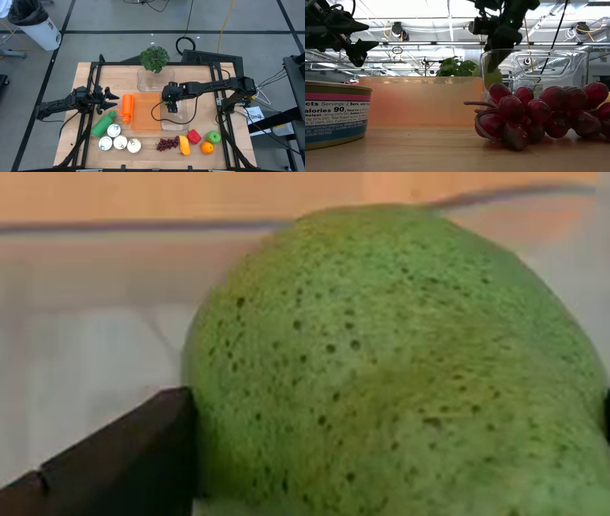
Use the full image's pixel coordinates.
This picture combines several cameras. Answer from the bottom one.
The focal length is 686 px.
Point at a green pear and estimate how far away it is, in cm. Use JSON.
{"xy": [413, 439], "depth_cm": 7.8}
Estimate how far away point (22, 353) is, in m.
0.204
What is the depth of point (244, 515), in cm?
9.4
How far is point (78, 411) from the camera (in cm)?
20.5
